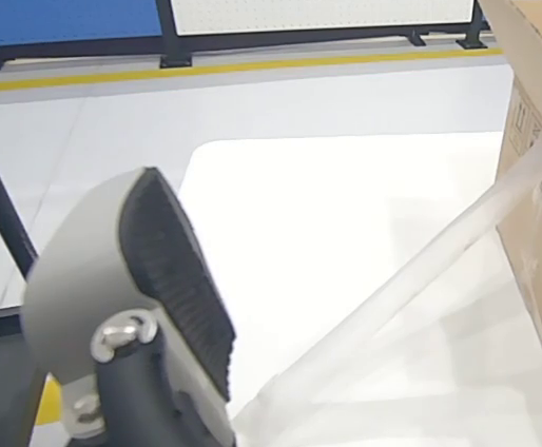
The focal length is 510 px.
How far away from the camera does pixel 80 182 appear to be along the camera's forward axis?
5.798 feet

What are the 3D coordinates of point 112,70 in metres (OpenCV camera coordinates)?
(-0.702, -0.694, 2.465)

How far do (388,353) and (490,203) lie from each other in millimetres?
153

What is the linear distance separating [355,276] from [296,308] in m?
0.061

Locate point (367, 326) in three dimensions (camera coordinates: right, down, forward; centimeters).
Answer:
(6.5, 7.1, 34.6)

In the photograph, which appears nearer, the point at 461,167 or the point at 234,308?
the point at 234,308

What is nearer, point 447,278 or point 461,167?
point 447,278

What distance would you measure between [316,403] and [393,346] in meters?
0.074

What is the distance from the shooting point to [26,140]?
6.563 feet

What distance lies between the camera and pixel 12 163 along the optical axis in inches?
74.28

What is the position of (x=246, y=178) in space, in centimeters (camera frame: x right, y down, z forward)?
(-2.7, -5.1, 60.1)

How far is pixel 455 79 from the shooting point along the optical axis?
2163mm

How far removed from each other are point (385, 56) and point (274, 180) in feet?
6.721

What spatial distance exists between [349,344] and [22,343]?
521 mm

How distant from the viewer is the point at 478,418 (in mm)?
341

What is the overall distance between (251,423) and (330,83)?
6.559 ft

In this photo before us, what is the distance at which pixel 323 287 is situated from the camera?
459mm

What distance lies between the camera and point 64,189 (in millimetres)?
1747

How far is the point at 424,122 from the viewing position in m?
1.892

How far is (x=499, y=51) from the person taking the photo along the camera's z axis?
7.787 ft
